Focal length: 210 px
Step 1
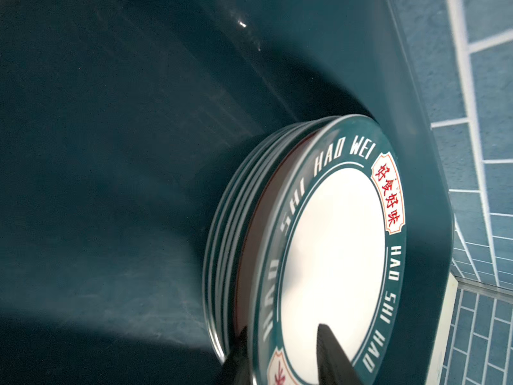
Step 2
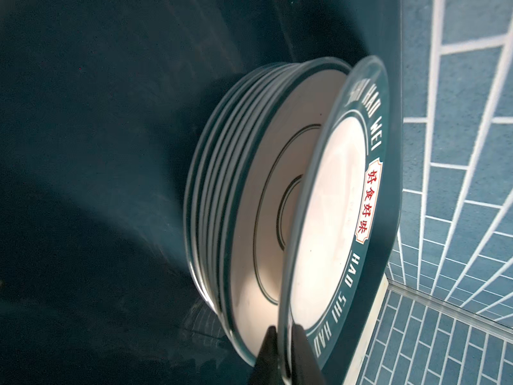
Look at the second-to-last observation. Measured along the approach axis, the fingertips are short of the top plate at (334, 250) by three inches.
